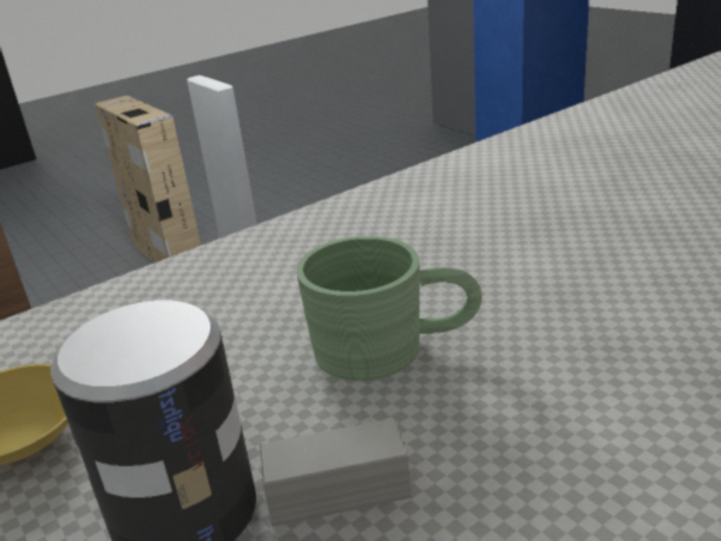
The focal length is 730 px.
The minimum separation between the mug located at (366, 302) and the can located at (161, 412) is 9 cm.
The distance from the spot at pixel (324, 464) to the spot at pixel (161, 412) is 9 cm.
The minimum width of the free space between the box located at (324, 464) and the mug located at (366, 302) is 7 cm.
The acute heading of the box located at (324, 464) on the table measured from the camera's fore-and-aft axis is 83°.
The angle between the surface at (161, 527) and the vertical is 0°.
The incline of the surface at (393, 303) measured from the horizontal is 88°.
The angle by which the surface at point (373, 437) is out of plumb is 90°.
